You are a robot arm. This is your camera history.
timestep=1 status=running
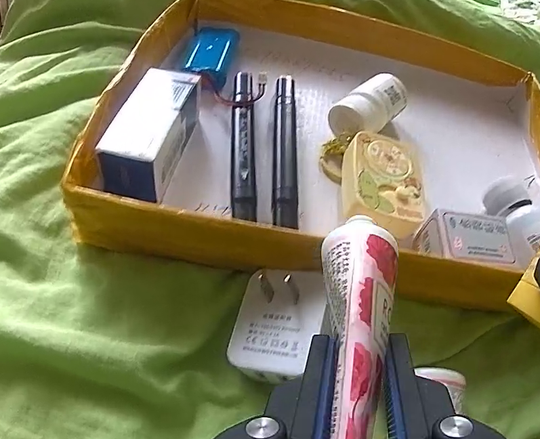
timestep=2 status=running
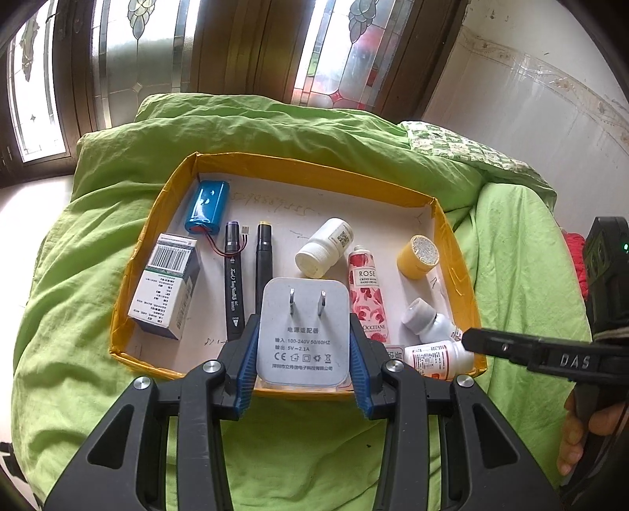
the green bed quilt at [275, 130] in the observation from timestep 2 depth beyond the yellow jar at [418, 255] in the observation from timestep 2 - 4 cm
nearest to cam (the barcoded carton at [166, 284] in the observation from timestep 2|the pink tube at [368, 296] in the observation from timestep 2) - the barcoded carton
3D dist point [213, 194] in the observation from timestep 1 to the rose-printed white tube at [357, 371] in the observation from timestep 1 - 16 cm
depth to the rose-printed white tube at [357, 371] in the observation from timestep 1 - 9 cm
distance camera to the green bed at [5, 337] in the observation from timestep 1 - 15 cm
